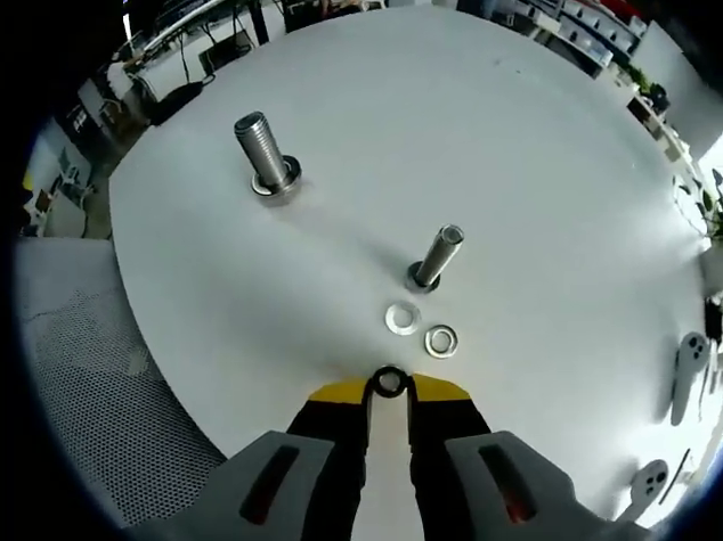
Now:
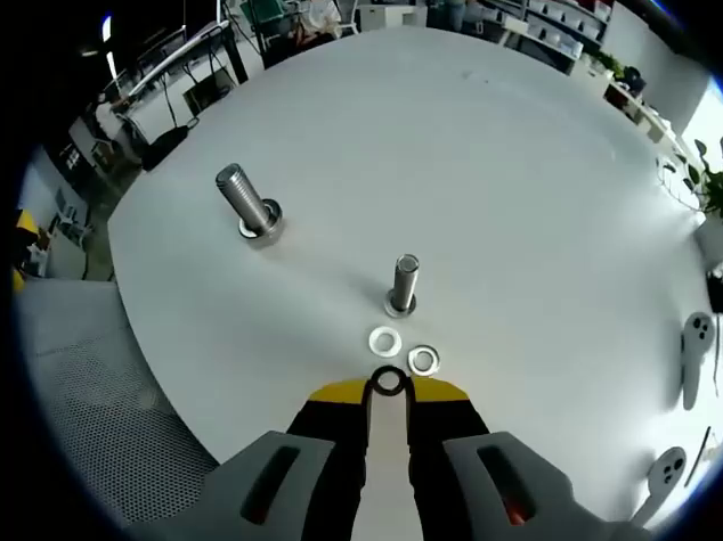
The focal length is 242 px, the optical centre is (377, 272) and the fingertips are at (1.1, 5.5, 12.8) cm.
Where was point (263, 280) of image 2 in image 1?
[274, 242]
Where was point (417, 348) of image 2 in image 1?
[435, 329]
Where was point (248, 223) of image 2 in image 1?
[263, 179]
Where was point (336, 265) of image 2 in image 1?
[354, 233]
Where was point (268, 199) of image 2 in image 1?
[288, 156]
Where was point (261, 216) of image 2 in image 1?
[279, 173]
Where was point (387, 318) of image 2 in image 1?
[407, 293]
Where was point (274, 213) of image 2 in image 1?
[292, 171]
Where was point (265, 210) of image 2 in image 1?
[283, 166]
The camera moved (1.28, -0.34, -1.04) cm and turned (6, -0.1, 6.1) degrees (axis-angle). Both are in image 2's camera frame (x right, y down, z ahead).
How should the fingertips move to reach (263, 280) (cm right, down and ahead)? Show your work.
In image 1: (274, 242)
Lens distortion: too large to triangulate
Estimated depth: about 15.9 cm
Right of the camera: about -8.1 cm
Down from the camera: about 0.6 cm
Offset = (right, down, depth) - fingertips = (-8.1, 0.6, 15.9) - (1.1, 5.5, 12.8) = (-9.2, -4.9, 3.1) cm
If I closed now, would that point be between the fingertips? no
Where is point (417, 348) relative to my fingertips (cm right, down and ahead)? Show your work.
In image 1: (435, 329)
Lens distortion: small
With the camera's turn undone = (435, 329) rotated by (-6, 0.1, -6.1) degrees = (444, 350)
Disparity in x = 444 - 417 = 27 px
Pixels from centre = 444 - 377 = 67 px
Depth = (focal length * move right - pixels from centre * move ahead) / disparity = (242 * 1.28 - 67 * (-1.04)) / 27 = (309.76 - (-69.68)) / 27 = 379.44 / 27 = 14.1 cm
Right of the camera: about 2.4 cm
Down from the camera: about 4.7 cm
Offset = (right, down, depth) - fingertips = (2.4, 4.7, 14.1) - (1.1, 5.5, 12.8) = (1.3, -0.8, 1.3) cm
If I closed now, would that point be between the fingertips? maybe
